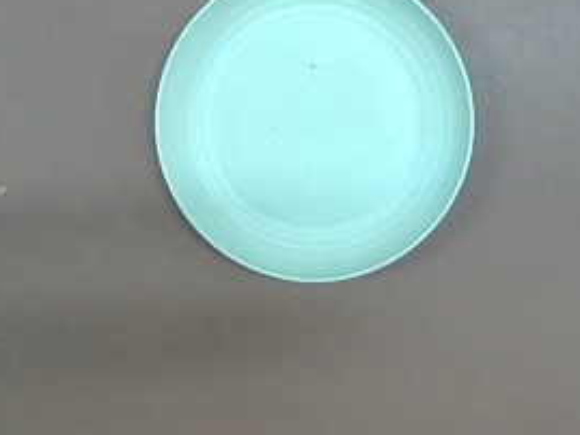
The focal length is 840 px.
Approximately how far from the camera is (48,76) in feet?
2.04

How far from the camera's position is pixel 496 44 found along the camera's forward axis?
23.32 inches

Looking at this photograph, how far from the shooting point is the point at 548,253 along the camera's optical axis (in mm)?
610

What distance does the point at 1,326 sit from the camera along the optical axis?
651mm

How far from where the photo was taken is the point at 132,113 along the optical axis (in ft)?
2.04

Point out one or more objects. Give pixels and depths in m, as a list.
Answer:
- round pale green plate (318,121): 0.605 m

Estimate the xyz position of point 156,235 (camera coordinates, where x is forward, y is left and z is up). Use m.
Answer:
(0.632, 0.099, -0.013)

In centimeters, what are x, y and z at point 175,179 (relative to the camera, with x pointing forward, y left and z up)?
(60.6, 8.1, 2.7)

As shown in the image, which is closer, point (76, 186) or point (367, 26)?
point (367, 26)

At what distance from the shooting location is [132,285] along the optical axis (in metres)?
0.64

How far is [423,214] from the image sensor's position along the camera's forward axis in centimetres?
59.4

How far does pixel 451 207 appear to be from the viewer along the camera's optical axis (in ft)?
2.00

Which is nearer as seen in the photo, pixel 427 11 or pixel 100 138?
pixel 427 11

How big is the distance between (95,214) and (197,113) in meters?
0.11

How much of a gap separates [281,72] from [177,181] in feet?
0.36

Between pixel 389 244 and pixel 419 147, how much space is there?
0.07m

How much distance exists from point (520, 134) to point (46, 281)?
0.37 metres
